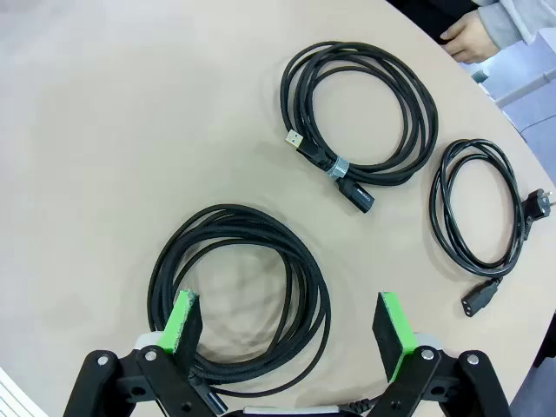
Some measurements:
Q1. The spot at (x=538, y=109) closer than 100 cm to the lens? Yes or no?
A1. no

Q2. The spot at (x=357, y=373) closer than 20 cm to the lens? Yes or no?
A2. no

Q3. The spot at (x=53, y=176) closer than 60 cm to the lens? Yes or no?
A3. yes

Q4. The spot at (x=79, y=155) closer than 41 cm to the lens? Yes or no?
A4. yes

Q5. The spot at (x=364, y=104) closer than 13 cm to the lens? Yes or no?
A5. no

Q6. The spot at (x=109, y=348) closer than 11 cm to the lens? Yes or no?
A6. no

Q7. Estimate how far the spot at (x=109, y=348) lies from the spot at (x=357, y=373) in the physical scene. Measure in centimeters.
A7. 21.9 cm

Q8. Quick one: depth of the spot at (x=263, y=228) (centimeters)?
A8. 24.0 cm

